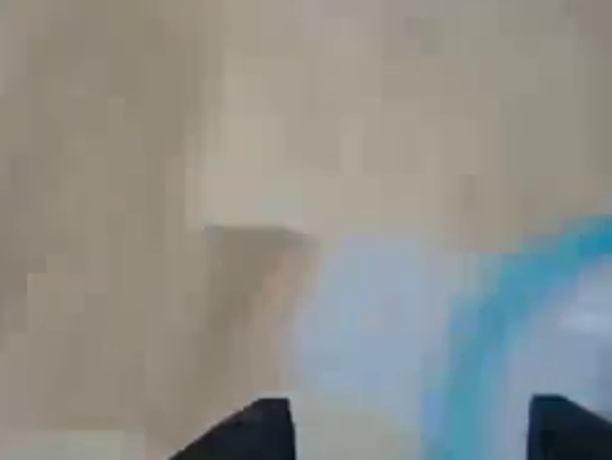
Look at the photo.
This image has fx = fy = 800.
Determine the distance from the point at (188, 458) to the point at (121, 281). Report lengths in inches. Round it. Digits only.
7
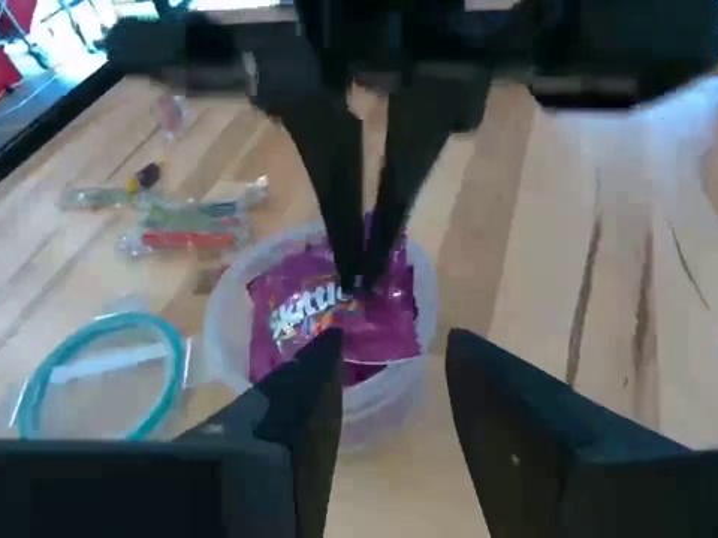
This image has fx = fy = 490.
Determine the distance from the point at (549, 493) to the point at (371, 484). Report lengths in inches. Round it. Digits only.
8
